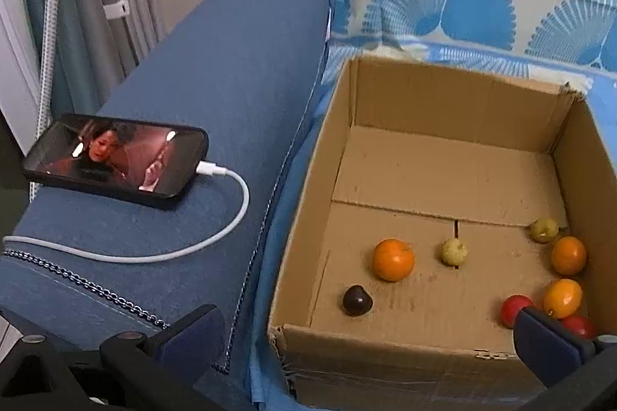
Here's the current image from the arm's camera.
Which has the narrower real-world width, the orange fruit at (392, 260) or the phone?
The orange fruit

What horizontal direction, left or right, takes the phone to the orange fruit at (392, 260) in this picture?
Right

To place the phone at the cardboard box at (425, 155), which direction across the image would it travel, left or right?
Right

Which direction on screen, down or up, brings the cardboard box at (425, 155) to the orange fruit at (392, 260)?
Down

i need to know: does the phone go farther from the camera or closer to the camera when it's moved to the cardboard box at (425, 155)?
Farther

In the picture, does the path from the phone to the orange fruit at (392, 260) go down or up?
Down

